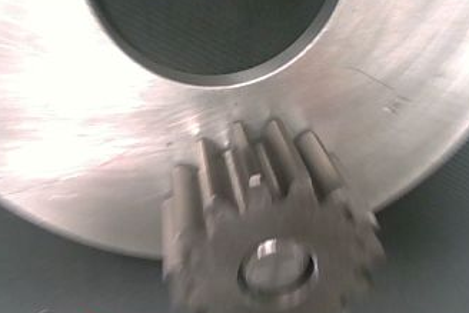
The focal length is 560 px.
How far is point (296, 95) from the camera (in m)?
0.115
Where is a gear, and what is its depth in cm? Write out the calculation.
Location: (269, 247)
Edges: (164, 255), (354, 206)
Span in pixels = √((354 − 164)² + (255 − 206)²) = 196 px
Real span ≈ 3.4 cm
Depth = focal length × real span ÷ span in pixels = 560 × 3.4 ÷ 196 = 9.7 cm
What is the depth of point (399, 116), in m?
0.120
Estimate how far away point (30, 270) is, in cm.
13.9
